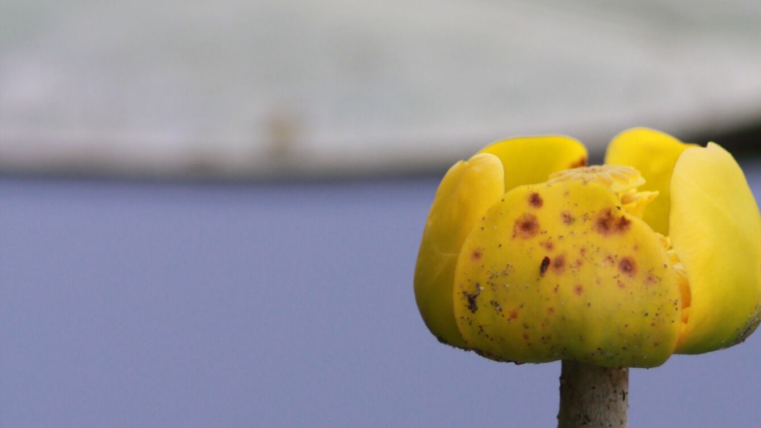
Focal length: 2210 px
**Question:** depth of the yellow water lily flower
Report lengths in cm. Roughly is fine.
**Answer:** I'd estimate 24cm.

**Question:** Please check if the yellow petal @ column 566, row 281's width goes beyond 3.5cm. Return a boolean.
**Answer:** False

